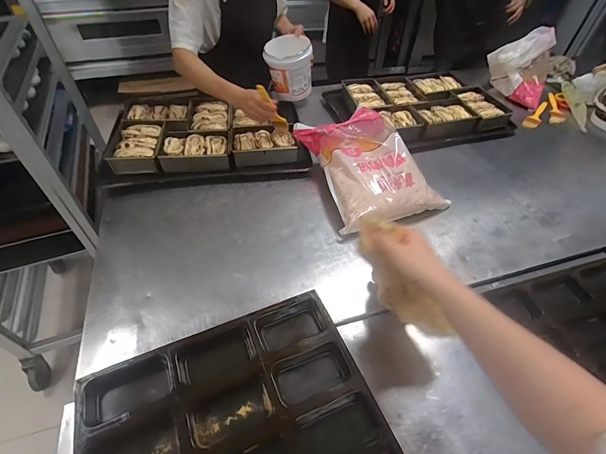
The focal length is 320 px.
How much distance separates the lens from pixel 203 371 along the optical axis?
511 mm

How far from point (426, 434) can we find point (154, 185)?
0.835 meters

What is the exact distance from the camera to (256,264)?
724mm

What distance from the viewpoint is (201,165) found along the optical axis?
908 mm

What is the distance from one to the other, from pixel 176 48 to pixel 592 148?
1.491 metres

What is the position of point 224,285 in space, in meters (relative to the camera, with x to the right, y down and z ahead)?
(-0.167, 0.126, 0.685)

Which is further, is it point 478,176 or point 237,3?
point 237,3

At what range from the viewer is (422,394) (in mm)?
568

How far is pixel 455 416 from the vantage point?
1.789 ft

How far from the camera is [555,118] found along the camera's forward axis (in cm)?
120.5

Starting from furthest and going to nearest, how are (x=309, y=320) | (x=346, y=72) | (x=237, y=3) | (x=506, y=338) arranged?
(x=346, y=72)
(x=237, y=3)
(x=309, y=320)
(x=506, y=338)

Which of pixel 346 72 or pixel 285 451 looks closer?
pixel 285 451

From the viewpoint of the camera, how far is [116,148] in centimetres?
89.2

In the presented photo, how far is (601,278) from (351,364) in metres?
0.650

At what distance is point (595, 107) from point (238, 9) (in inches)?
50.59

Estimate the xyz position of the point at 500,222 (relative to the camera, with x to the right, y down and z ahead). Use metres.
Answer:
(0.506, -0.012, 0.818)

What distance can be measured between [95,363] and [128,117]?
733mm

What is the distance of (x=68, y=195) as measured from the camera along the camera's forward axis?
82.8cm

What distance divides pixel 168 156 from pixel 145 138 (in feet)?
0.391

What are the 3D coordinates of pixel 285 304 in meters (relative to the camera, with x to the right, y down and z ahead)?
(-0.030, 0.139, 0.570)

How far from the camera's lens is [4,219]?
3.559ft

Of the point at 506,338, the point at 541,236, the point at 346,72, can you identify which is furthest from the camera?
the point at 346,72

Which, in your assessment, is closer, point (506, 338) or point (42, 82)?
point (506, 338)
